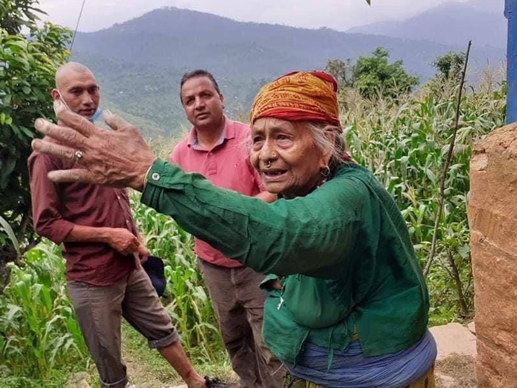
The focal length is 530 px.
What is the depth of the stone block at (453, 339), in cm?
293.8
